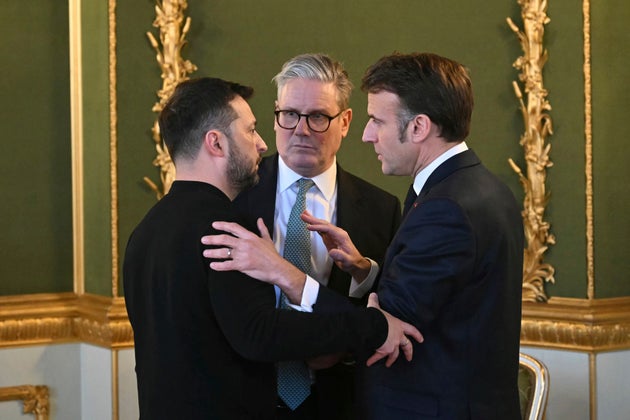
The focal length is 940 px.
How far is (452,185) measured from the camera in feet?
7.87

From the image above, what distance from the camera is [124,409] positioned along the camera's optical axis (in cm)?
423

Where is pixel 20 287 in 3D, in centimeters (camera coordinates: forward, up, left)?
(439, -36, 137)

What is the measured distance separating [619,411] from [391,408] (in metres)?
1.78

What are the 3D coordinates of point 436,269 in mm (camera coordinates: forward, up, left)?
(2328, -147, -301)

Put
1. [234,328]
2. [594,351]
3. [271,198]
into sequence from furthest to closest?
[594,351] → [271,198] → [234,328]

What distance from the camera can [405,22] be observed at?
14.2 ft

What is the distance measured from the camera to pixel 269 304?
7.57 feet

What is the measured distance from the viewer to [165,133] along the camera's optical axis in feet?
8.00

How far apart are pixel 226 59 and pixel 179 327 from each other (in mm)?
2420

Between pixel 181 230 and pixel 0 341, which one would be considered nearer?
pixel 181 230

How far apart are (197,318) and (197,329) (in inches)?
1.1

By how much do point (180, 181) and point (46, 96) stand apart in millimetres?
2296

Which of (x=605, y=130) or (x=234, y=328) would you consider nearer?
(x=234, y=328)

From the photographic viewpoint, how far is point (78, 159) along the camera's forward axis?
14.7ft

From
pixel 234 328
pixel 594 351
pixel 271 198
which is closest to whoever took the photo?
pixel 234 328

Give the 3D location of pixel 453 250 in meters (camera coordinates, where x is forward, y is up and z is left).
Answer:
(2.32, -0.10, -0.34)

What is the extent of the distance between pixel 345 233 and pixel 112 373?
187cm

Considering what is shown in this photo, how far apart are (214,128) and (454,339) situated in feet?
2.68

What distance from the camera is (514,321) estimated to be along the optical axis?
2475 millimetres

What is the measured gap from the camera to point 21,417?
4.33 metres

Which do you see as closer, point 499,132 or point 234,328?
point 234,328

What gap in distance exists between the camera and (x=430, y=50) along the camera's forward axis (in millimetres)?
4285
